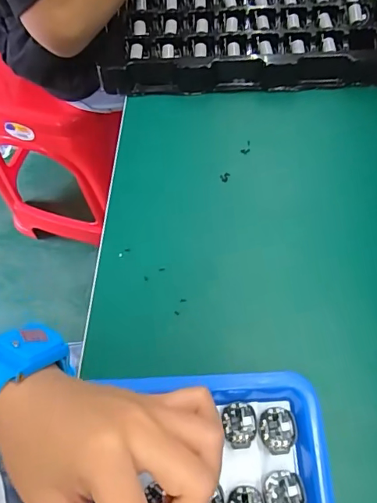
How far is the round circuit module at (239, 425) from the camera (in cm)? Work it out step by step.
Endpoints: (238, 402), (238, 449)
Real size ≈ 3.3 cm
Apparent size = 449 - 402 = 47 px
Focal length ≈ 450 px
Distance = focal length × real size / apparent size = 450 × 3.3 / 47 = 31.6 cm
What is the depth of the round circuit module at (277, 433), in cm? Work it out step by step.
Endpoints: (277, 406), (277, 455)
Real size ≈ 3.3 cm
Apparent size = 455 - 406 = 49 px
Distance = focal length × real size / apparent size = 450 × 3.3 / 49 = 30.3 cm
